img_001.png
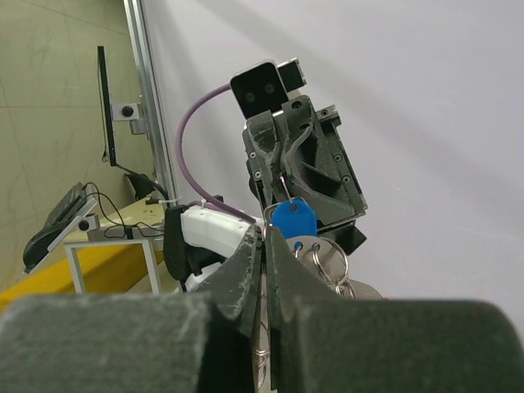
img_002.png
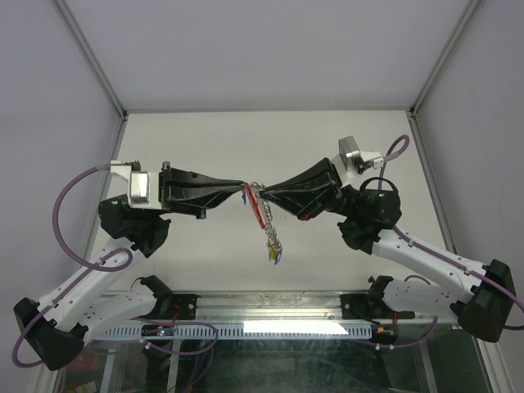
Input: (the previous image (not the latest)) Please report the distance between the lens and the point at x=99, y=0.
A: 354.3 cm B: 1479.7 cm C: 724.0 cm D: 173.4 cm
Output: A
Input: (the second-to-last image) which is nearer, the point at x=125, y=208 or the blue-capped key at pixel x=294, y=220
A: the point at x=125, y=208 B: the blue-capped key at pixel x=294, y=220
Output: B
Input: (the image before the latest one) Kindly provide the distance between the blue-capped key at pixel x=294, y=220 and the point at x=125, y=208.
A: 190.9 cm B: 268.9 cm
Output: B
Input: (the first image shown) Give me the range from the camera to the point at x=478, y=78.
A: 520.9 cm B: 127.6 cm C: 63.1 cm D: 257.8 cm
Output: C
